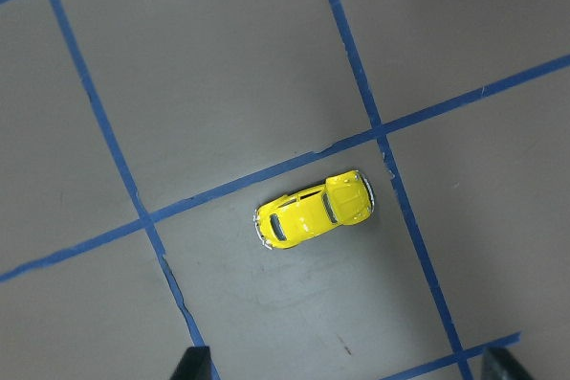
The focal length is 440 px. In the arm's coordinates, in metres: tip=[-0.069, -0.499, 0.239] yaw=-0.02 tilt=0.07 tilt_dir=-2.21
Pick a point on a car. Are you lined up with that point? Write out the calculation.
Car: pixel (296, 217)
Where the gripper would land: (333, 225)
Gap right in the picture ~ -0.030 m
Gap up in the picture ~ 0.007 m
Picture right, in the arm's axes = (cos(yaw), sin(yaw)) = (cos(-0.02), sin(-0.02)) = (1.000, -0.020)
Picture up, in the arm's axes = (-sin(yaw), cos(yaw)) = (0.020, 1.000)
Move = gap right * picture right + gap up * picture up = -0.030 * (1.000, -0.020) + 0.007 * (0.020, 1.000) = (-0.030, 0.008) m
Goal = tip + move = (-0.069, -0.499) + (-0.030, 0.008) = (-0.099, -0.491) m
Distance to move = sqrt((-0.030)**2 + 0.008**2) = 0.031 m
Lined up (within 0.02 m)? 0.031 >= 0.02, so no
